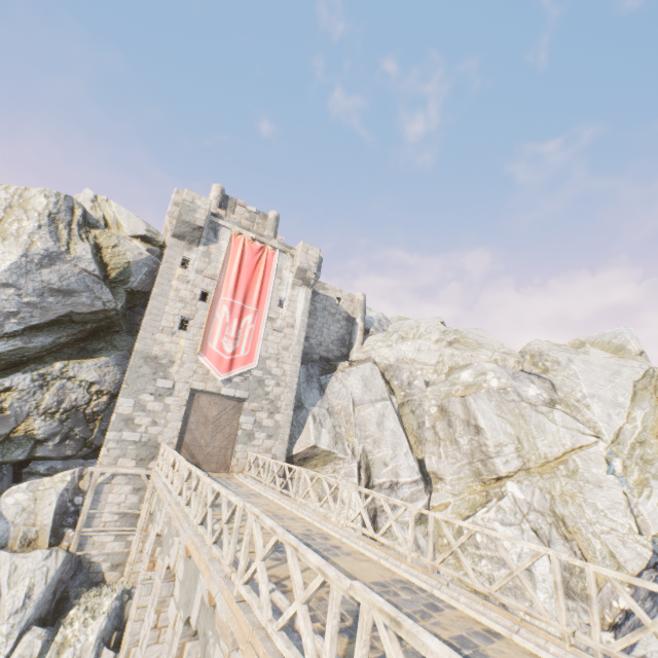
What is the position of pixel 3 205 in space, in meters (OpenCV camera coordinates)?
(-15.69, -5.97, 15.87)

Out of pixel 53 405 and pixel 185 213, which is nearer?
pixel 53 405

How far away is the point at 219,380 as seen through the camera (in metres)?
18.0

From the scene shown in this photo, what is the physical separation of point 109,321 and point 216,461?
9.36m

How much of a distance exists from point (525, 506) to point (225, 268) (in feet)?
67.3

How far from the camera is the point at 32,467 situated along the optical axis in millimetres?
14688

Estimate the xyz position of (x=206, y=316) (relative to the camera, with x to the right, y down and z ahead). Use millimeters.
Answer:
(-6827, -714, 18281)

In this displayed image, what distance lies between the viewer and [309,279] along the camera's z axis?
22.2 meters

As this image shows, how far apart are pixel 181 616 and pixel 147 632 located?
3.56 metres

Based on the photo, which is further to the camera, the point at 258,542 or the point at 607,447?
the point at 607,447

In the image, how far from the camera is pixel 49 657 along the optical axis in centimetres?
1123

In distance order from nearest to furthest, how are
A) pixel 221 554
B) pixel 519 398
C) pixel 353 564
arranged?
1. pixel 221 554
2. pixel 353 564
3. pixel 519 398

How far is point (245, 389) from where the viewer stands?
18656 mm

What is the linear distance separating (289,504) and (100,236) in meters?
17.7

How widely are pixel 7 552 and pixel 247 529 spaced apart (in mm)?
13433

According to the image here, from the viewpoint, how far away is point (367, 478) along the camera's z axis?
19547 mm

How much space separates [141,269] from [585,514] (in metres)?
26.2

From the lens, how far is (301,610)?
3.61m

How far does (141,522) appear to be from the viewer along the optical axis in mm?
14758

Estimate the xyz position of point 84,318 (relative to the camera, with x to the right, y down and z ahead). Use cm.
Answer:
(-1220, -54, 1644)

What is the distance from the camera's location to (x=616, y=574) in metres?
4.64

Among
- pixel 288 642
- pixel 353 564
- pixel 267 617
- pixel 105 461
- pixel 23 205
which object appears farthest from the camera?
pixel 23 205

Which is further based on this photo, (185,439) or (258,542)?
(185,439)
